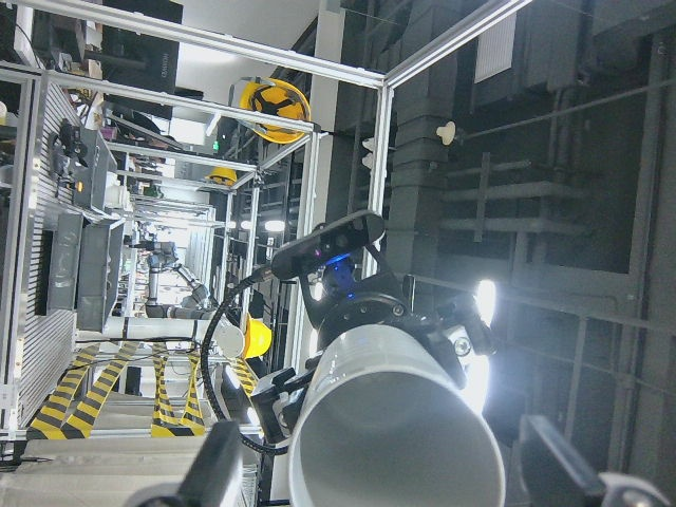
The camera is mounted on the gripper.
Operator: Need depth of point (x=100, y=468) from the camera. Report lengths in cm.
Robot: 262 centimetres
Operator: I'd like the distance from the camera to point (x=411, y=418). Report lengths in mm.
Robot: 226 millimetres
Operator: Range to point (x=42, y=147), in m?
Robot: 1.57 metres
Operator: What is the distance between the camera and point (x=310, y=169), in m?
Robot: 1.91 metres
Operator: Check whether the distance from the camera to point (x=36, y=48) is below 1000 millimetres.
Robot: no
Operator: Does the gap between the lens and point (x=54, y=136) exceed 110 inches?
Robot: no
